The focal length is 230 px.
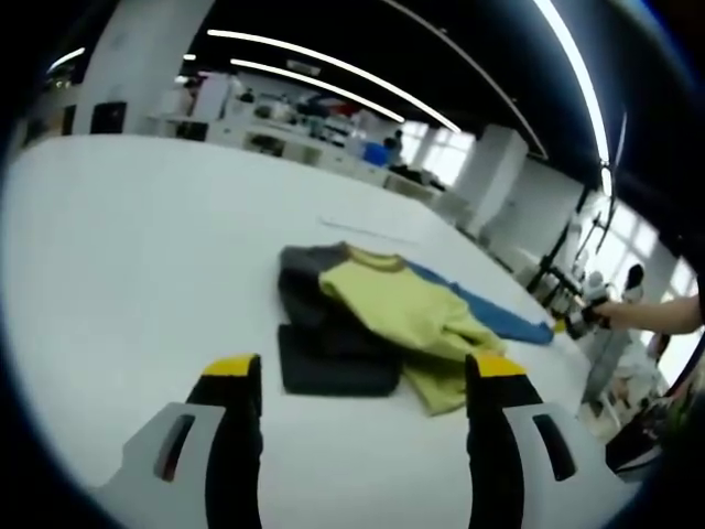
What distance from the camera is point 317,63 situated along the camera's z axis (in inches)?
166.66

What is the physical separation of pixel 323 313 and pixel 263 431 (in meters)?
0.123

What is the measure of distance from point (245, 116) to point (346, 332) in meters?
2.273

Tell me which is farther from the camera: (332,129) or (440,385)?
(332,129)

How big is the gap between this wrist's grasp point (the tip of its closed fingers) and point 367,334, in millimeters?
102

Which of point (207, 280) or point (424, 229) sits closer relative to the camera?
point (207, 280)

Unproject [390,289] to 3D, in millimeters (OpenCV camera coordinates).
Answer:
(42, 45, 341)

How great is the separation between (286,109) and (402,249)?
18.994ft

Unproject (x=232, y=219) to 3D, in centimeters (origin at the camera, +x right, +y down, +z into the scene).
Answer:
(-20.9, -6.3, 33.7)

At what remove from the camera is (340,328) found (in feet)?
0.711

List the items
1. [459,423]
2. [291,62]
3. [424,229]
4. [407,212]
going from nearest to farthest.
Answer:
1. [459,423]
2. [424,229]
3. [407,212]
4. [291,62]

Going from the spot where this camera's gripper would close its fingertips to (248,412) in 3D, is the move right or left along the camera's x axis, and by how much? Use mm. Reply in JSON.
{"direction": "left", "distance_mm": 42}

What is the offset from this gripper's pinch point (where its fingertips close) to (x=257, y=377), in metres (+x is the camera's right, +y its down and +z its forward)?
(-0.047, 0.006, -0.031)

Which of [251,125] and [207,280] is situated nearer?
[207,280]

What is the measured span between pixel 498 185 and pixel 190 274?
4.624m

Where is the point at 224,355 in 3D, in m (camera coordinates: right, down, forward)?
(-0.113, 0.079, 0.156)

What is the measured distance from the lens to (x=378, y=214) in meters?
0.690

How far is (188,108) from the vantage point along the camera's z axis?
1.399 meters

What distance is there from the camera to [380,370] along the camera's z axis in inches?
7.77

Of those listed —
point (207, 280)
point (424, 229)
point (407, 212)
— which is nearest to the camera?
point (207, 280)

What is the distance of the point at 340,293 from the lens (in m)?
0.237

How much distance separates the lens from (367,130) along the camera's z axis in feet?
18.635

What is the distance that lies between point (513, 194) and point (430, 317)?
5.074 meters

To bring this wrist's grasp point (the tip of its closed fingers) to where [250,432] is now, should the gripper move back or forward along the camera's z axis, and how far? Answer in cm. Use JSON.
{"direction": "back", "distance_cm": 6.0}

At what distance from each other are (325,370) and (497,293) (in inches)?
20.78

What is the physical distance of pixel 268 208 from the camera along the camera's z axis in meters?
0.427

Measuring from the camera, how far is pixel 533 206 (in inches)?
142.56
